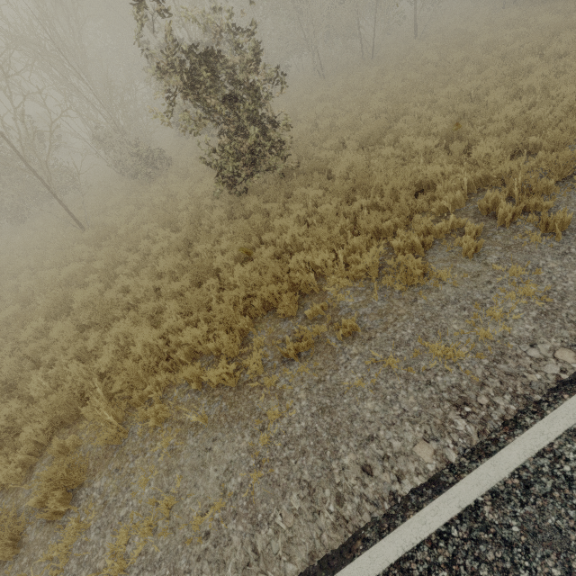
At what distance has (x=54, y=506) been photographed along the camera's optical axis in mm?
3832

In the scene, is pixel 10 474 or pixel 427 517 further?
pixel 10 474

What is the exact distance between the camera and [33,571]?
11.6 feet

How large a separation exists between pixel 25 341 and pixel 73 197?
561 inches

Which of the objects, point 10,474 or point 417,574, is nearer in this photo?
point 417,574

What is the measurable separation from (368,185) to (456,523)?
6.50 metres

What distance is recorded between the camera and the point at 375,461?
3184mm

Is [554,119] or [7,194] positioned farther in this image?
[7,194]

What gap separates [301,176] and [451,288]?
18.9ft

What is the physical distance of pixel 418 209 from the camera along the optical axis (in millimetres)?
6371

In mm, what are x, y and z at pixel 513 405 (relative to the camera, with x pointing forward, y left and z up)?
(3121, -2443, -1273)

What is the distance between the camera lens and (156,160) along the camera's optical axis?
1586 centimetres

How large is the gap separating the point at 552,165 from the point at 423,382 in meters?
4.93

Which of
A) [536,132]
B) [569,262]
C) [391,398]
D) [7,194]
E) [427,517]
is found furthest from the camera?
[7,194]

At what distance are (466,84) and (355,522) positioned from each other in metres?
12.8

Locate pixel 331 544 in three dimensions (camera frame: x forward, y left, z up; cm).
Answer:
(279, -42, -249)

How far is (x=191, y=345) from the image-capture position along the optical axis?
16.5 feet

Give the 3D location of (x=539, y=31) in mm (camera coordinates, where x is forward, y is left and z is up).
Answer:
(12141, -10604, 10794)

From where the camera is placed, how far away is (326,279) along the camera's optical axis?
5723mm

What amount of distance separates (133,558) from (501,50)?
1752 centimetres

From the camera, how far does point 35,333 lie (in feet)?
24.0

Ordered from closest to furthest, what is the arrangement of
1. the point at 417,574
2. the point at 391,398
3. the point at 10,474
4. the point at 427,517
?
the point at 417,574 < the point at 427,517 < the point at 391,398 < the point at 10,474

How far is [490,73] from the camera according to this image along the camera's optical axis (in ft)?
32.0
